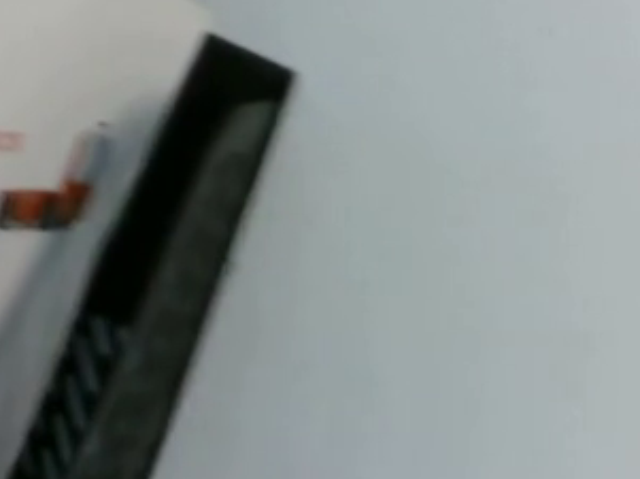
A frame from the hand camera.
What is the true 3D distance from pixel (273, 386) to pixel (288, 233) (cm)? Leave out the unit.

6.8

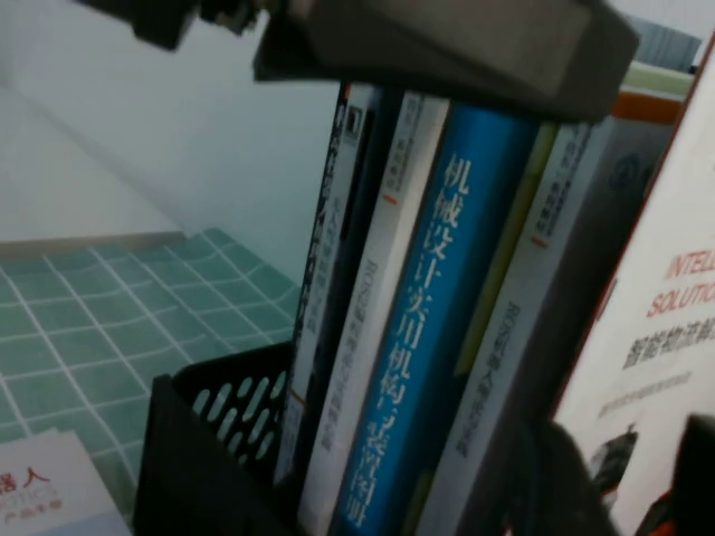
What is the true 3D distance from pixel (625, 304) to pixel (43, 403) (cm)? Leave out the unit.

37.4

